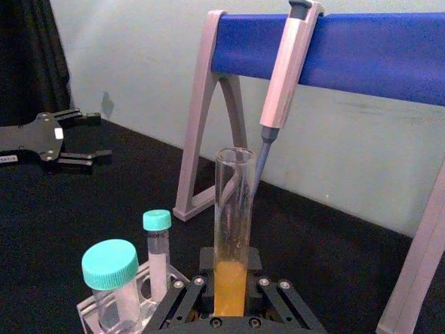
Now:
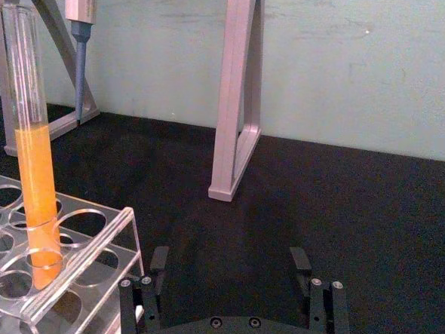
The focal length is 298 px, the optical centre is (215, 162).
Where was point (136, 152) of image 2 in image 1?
[289, 241]
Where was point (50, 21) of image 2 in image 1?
[231, 102]
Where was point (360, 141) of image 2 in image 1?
out of view
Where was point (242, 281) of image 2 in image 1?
out of view
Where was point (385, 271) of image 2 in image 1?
out of view
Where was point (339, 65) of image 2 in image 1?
out of view
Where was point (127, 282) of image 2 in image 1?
on the gripper
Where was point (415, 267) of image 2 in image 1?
out of view
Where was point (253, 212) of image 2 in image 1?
out of view
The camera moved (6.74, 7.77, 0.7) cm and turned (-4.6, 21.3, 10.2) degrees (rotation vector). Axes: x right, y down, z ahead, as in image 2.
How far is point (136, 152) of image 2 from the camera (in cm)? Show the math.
In image 1: (289, 241)
Lens distortion: small
Corrected for the turn = (289, 241) rotated by (4.6, -21.3, -10.2) degrees = (187, 210)
Parallax in y = 210 - 152 = 58 px
Pixels from centre = 210 - 162 = 48 px
Depth = (focal length * move down - pixels from centre * move ahead) / parallax = (298 * 7.77 - 48 * 0.7) / 58 = (2315.46 - 33.6) / 58 = 2281.86 / 58 = 39.3 cm
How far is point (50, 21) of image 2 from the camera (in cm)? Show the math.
In image 1: (231, 102)
Lens distortion: small
Corrected for the turn = (231, 102) rotated by (4.6, -21.3, -10.2) degrees = (102, 81)
Parallax in y = 81 - 21 = 60 px
Pixels from centre = 81 - 162 = -81 px
Depth = (focal length * move down - pixels from centre * move ahead) / parallax = (298 * 7.77 - (-81) * 0.7) / 60 = (2315.46 - (-56.7)) / 60 = 2372.16 / 60 = 39.5 cm
